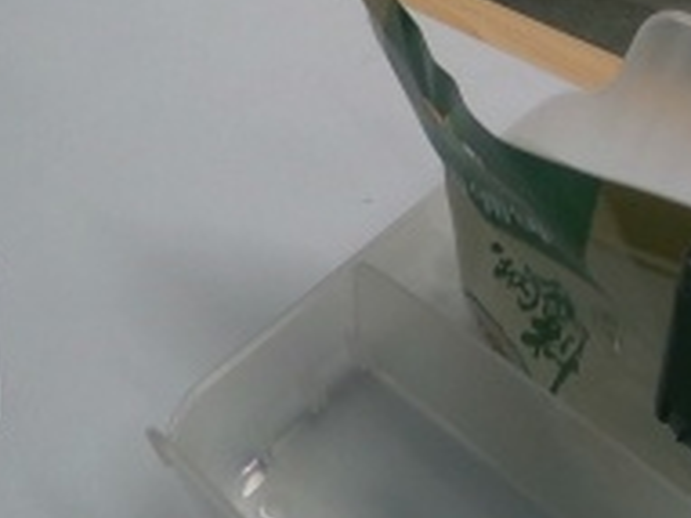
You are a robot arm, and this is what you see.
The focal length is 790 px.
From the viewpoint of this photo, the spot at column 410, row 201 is 35.3 centimeters away.
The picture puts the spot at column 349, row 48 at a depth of 42.2 centimeters.
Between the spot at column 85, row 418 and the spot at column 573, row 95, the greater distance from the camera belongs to the spot at column 573, row 95.
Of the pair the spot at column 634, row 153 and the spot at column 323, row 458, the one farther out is the spot at column 634, row 153.
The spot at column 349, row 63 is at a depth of 41.5 centimeters.
